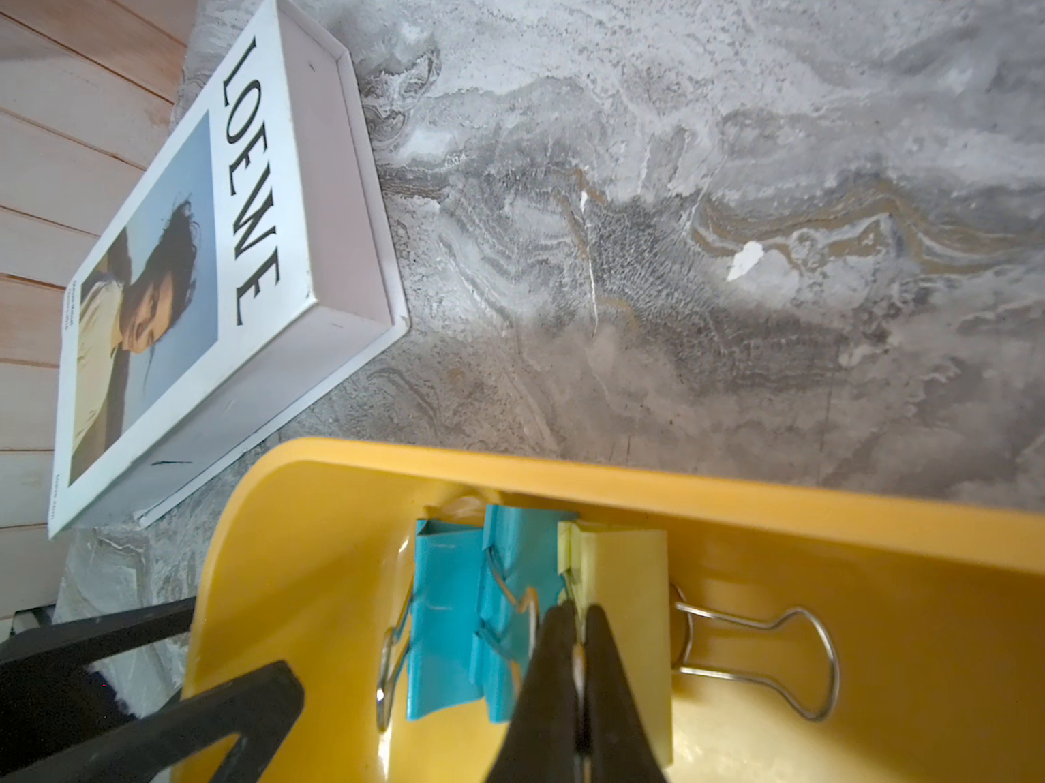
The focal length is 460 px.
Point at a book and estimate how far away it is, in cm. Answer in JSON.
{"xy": [234, 296], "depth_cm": 19.7}
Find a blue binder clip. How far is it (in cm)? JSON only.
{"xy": [520, 582], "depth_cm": 12.6}
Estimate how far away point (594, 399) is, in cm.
15.3
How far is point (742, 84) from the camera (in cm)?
14.2
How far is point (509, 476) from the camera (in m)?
0.085
